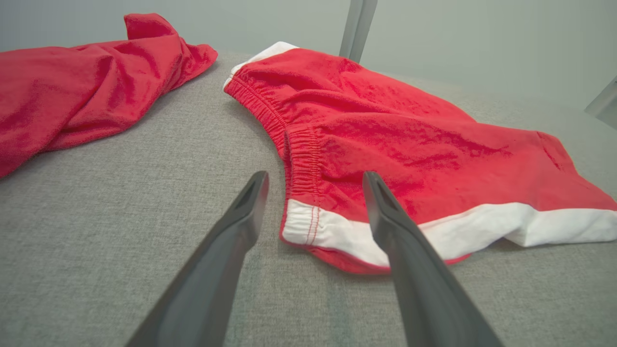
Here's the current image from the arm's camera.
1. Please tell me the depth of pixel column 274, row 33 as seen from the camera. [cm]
Approximately 63.2 centimetres.
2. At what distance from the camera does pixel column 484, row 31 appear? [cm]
Approximately 66.0 centimetres.
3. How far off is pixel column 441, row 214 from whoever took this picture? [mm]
Approximately 153 millimetres.
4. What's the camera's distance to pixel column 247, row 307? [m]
Approximately 0.122 metres.
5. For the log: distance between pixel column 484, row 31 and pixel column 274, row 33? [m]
Approximately 0.604 metres.
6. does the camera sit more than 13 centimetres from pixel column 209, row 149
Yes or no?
Yes.
